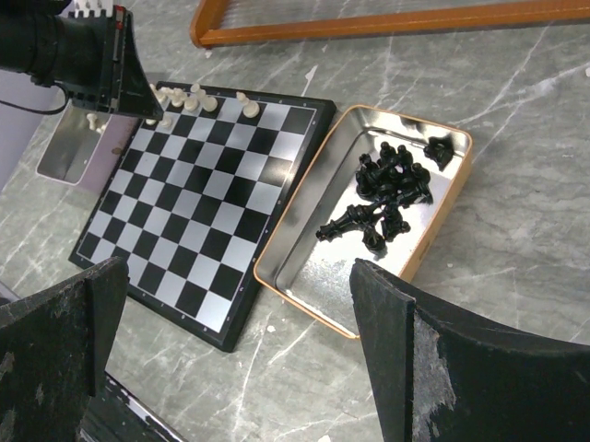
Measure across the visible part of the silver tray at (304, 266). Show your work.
Real size ≈ 20.3 cm
Opposite edges: (310, 313), (417, 119)
Size in the image = √((417 − 310)² + (313 − 119)²) = 222 px
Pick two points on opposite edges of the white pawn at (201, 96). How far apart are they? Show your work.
Real size ≈ 4.0 cm
Opposite edges: (192, 86), (214, 109)
Size in the image = √((214 − 192)² + (109 − 86)²) = 32 px
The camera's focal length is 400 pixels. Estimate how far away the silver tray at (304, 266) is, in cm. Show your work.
Distance from the camera = focal length × real size ÷ size in the image = 400 × 20.3 ÷ 222 = 36.6 cm
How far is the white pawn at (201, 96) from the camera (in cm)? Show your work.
Distance from the camera = focal length × real size ÷ size in the image = 400 × 4.0 ÷ 32 = 50.0 cm
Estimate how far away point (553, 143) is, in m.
0.330
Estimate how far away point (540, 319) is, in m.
0.295
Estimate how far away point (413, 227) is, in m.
0.358
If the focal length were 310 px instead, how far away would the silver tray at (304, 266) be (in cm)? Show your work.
Distance from the camera = focal length × real size ÷ size in the image = 310 × 20.3 ÷ 222 = 28.3 cm
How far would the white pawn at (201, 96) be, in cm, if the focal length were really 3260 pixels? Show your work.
Distance from the camera = focal length × real size ÷ size in the image = 3260 × 4.0 ÷ 32 = 407.5 cm
